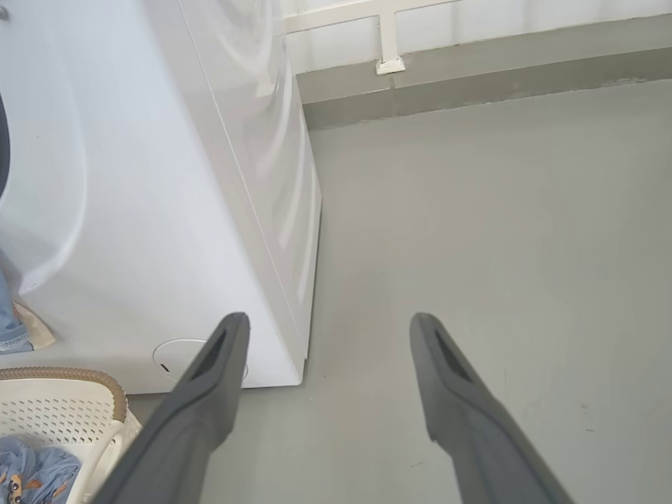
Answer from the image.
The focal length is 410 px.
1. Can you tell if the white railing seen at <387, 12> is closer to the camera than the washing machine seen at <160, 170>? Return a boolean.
False
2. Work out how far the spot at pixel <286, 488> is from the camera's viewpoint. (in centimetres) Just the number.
40.3
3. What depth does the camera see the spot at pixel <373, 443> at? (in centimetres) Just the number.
42.4
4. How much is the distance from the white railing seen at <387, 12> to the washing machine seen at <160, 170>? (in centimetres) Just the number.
83.9
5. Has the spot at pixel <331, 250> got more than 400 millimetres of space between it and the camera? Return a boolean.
True
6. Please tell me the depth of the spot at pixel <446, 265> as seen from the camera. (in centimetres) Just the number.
60.3
